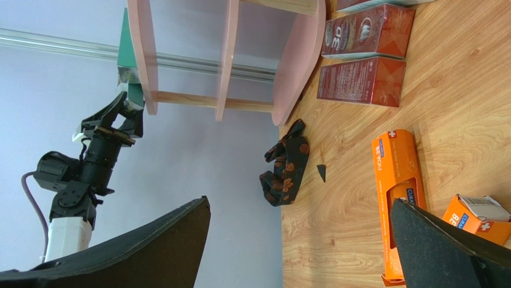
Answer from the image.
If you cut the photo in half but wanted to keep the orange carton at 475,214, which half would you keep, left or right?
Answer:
right
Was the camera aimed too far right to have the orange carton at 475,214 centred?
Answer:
no
